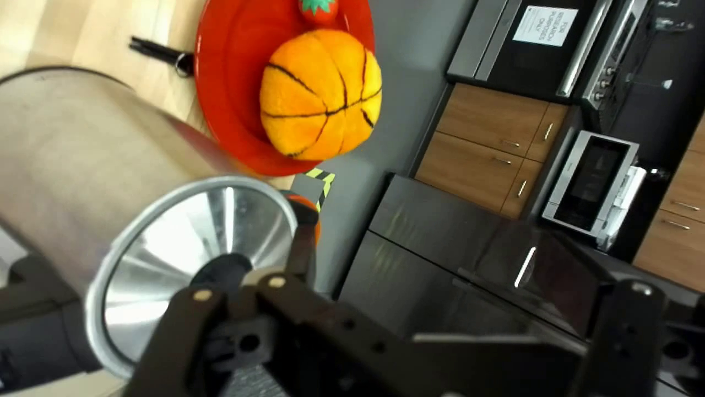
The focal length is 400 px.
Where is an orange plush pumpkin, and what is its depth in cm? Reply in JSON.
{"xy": [322, 94], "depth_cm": 39.8}
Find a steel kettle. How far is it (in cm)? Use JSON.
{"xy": [72, 138], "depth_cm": 21.5}
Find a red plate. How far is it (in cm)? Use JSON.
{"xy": [226, 82], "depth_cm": 40.9}
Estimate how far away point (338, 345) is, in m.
0.086
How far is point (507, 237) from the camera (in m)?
2.229
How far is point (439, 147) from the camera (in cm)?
304.1
